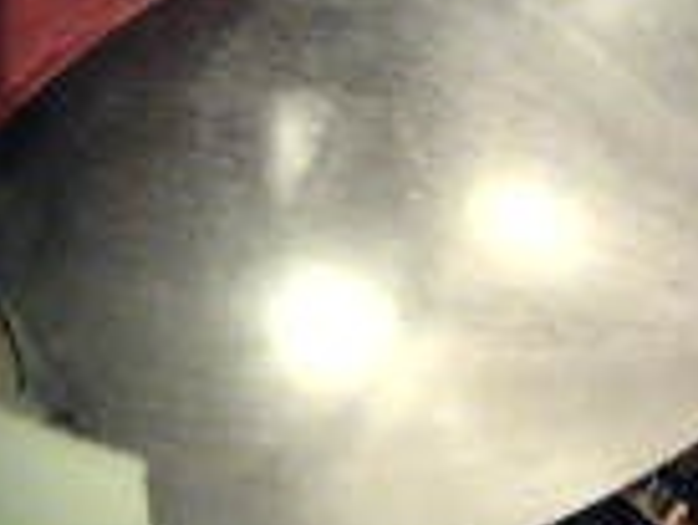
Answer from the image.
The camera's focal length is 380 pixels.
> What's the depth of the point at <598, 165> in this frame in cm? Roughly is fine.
About 13 centimetres.
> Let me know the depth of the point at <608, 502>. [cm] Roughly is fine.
About 148 centimetres.
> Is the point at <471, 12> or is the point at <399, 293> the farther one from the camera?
The point at <399, 293>.
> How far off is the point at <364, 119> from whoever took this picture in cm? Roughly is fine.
About 12 centimetres.
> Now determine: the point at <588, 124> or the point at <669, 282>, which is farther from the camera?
The point at <669, 282>.
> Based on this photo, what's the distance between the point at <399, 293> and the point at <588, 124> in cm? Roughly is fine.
About 10 centimetres.
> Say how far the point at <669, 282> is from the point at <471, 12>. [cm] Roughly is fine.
About 18 centimetres.
